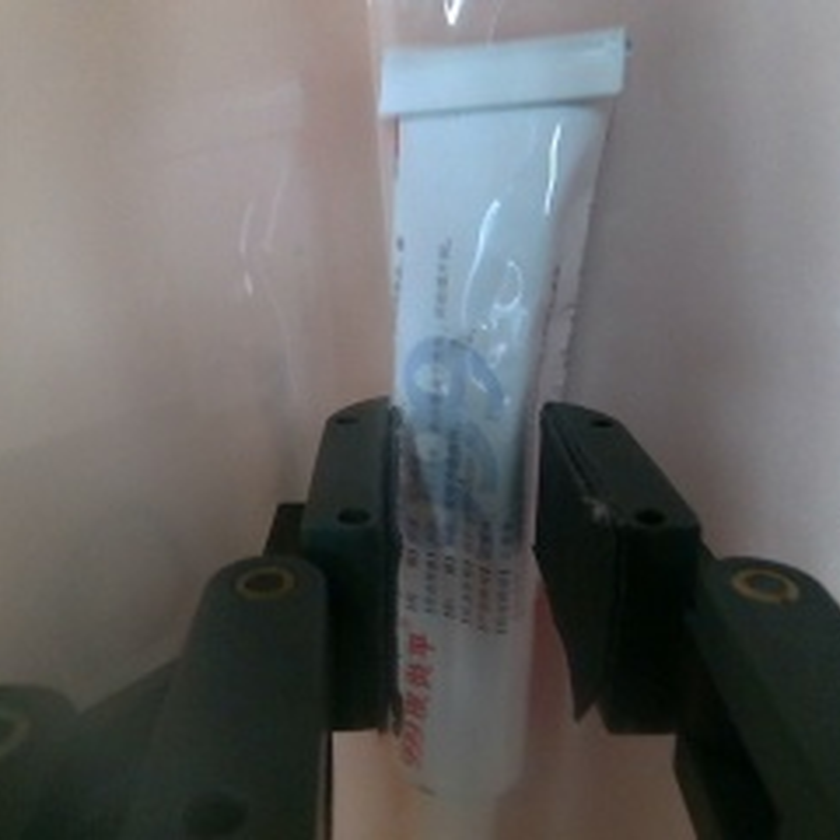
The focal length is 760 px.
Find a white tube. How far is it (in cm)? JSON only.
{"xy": [498, 106], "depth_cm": 8.6}
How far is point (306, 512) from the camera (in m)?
0.078
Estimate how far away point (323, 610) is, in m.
0.068
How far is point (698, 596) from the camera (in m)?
0.072
